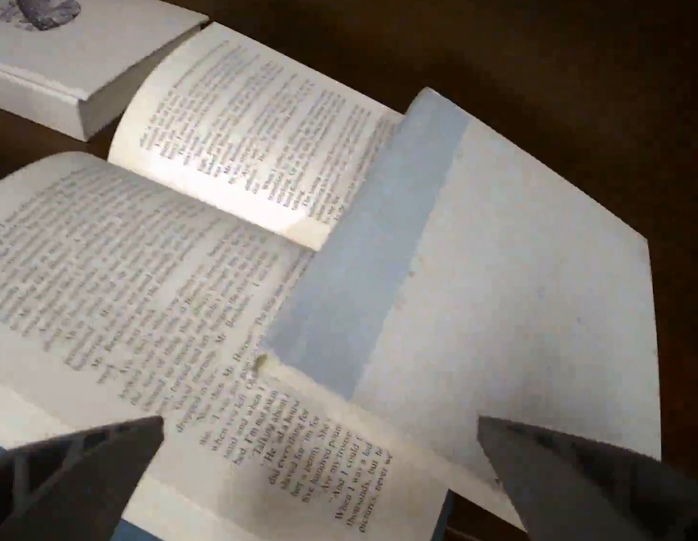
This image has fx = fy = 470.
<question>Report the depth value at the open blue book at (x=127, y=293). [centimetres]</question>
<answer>~18.3 centimetres</answer>
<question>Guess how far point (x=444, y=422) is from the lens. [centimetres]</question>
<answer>~17.7 centimetres</answer>
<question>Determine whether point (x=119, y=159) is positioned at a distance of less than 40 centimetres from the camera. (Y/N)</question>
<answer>Y</answer>
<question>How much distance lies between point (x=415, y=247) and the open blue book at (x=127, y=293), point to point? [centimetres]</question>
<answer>~13.2 centimetres</answer>
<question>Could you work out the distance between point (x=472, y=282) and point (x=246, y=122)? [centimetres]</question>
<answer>~15.5 centimetres</answer>
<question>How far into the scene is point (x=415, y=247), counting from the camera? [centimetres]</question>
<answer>~22.8 centimetres</answer>
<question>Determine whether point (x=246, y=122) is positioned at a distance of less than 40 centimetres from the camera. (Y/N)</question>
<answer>Y</answer>
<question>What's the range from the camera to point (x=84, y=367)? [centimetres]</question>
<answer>~16.5 centimetres</answer>
